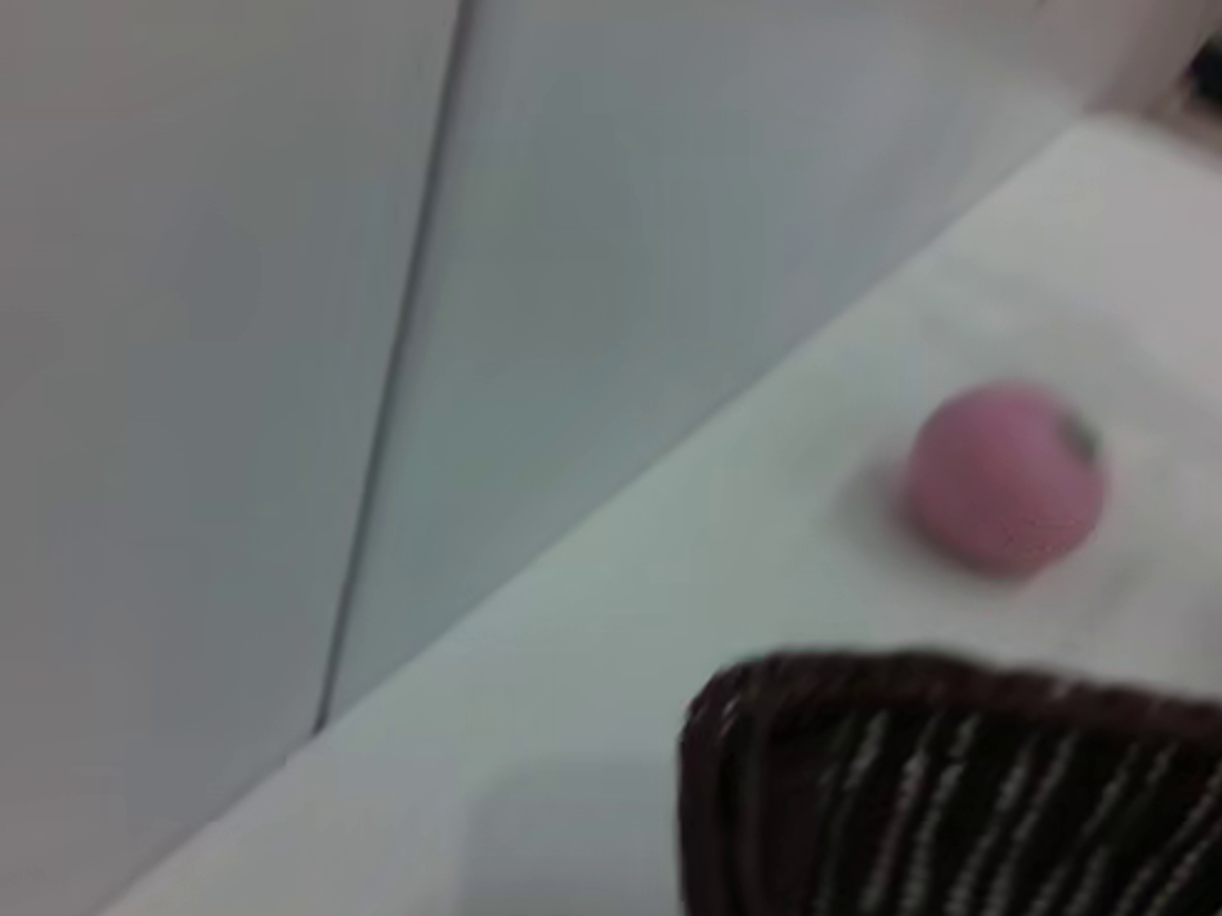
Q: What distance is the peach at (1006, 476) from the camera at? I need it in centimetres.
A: 48.7 centimetres
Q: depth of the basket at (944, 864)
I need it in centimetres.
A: 38.5 centimetres
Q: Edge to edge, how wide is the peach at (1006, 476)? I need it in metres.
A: 0.062 metres
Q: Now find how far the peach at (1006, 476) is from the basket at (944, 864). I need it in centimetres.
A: 15.2 centimetres
